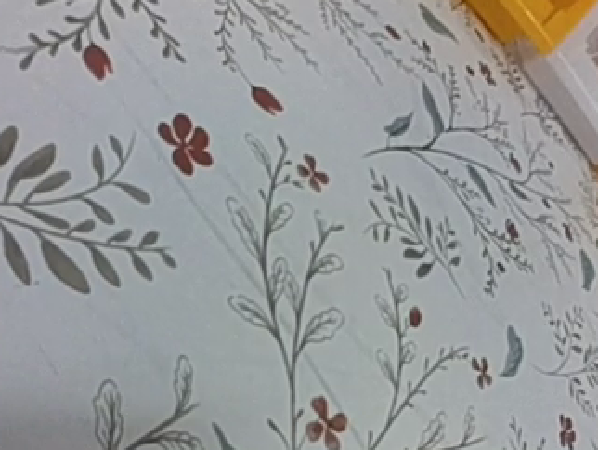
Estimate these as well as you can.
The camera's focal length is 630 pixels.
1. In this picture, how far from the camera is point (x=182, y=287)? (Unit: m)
0.141 m
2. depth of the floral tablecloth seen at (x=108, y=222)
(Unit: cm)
13.5 cm
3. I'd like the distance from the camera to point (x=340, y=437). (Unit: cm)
15.5 cm
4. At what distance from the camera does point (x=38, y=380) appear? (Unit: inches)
4.3 in
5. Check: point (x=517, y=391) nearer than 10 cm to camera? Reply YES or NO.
NO
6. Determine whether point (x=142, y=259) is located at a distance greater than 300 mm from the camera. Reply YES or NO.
NO
